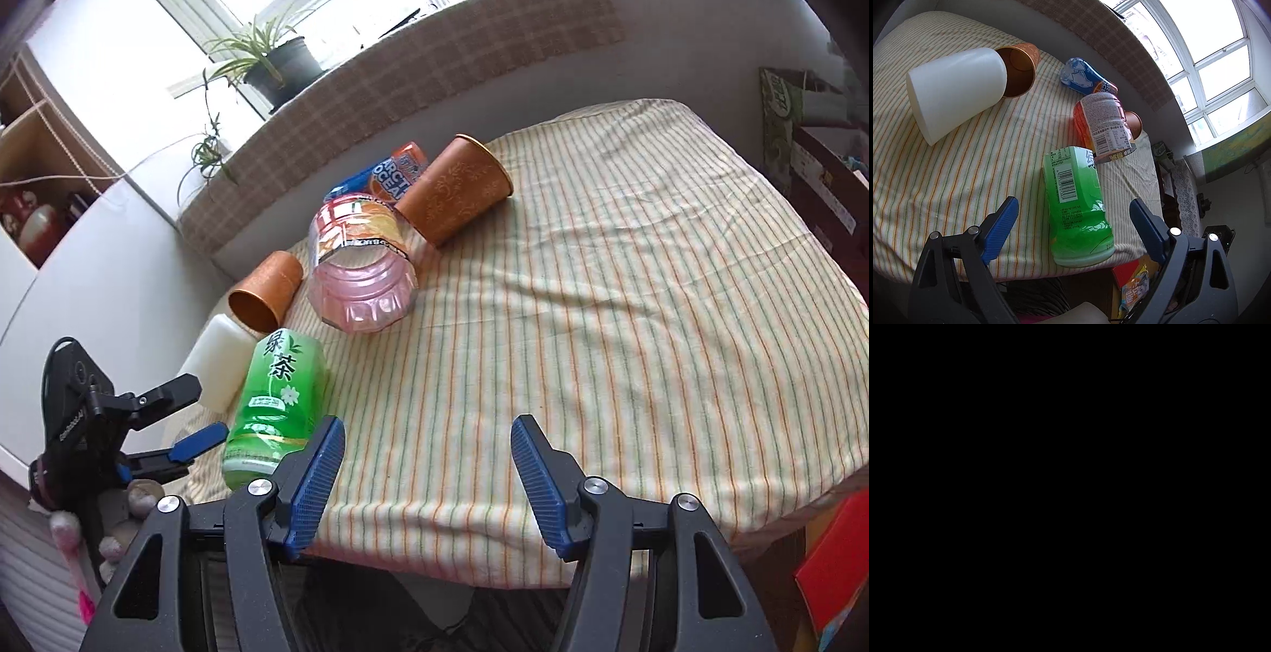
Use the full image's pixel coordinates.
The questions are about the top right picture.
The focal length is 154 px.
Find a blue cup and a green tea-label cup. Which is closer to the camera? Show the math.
Blue cup: pixel (1087, 79), depth ≈ 26.3 cm
Green tea-label cup: pixel (1077, 207), depth ≈ 12.7 cm
Depths: 12.7 < 26.3
Closer: green tea-label cup
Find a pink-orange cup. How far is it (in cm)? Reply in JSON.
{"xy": [1133, 124], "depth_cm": 29.8}
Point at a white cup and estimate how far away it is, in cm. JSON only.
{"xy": [955, 90], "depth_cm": 8.1}
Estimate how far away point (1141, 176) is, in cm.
36.3
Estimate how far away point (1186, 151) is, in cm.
89.1
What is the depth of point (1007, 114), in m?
0.174
